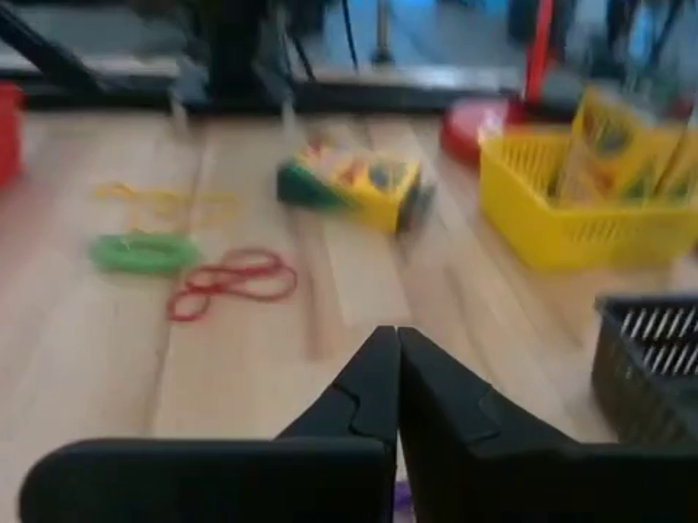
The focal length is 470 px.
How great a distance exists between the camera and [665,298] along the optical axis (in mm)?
225

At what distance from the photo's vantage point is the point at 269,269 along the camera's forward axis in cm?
30.2

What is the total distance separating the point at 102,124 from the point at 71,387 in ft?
1.056

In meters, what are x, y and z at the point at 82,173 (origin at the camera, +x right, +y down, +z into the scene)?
(-0.213, -0.070, 0.378)

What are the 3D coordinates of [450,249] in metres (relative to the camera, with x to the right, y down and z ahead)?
(0.073, -0.009, 0.337)

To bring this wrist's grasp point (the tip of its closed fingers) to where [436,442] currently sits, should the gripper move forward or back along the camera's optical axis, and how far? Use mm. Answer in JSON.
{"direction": "back", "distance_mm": 40}

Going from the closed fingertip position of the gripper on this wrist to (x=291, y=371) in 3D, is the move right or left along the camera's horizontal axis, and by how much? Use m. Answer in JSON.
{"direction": "left", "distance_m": 0.042}

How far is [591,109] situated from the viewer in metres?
0.340

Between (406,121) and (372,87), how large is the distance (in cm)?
7.0

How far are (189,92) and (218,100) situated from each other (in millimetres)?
32

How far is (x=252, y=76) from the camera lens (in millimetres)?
485

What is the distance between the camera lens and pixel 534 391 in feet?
0.791

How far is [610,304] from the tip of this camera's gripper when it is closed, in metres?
0.156

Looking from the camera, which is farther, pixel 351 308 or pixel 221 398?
pixel 351 308

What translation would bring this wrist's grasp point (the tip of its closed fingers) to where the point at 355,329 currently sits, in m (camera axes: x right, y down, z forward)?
(-0.009, 0.019, 0.158)

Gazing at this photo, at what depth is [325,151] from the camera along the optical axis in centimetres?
37.9

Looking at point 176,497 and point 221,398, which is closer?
point 176,497

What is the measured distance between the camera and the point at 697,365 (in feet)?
0.803

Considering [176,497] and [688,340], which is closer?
[176,497]

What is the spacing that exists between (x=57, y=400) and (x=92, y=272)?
0.093 metres

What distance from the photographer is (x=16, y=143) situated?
35.2 centimetres

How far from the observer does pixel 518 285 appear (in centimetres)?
31.1

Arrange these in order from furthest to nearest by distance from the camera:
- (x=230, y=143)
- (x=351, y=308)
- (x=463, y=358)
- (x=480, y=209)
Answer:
(x=230, y=143) > (x=480, y=209) > (x=351, y=308) > (x=463, y=358)

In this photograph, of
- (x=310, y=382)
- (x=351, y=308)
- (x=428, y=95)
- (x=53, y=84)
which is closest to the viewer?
(x=310, y=382)

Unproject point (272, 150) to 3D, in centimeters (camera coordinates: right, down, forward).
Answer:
(-7.1, -10.3, 44.1)

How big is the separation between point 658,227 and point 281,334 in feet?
0.828

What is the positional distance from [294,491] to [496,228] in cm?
35.3
